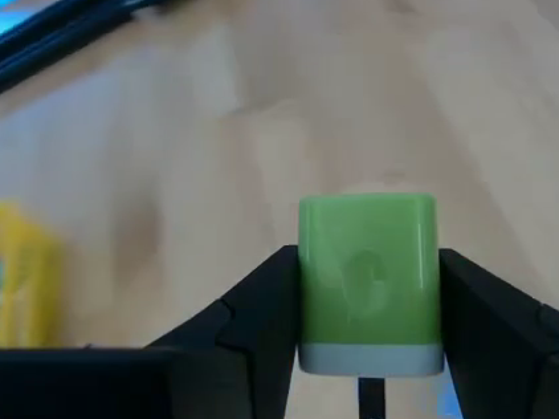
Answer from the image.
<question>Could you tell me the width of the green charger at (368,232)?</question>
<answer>About 2.9 cm, judging by the image.</answer>
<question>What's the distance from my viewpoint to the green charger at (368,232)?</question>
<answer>Close to 9.2 cm.</answer>
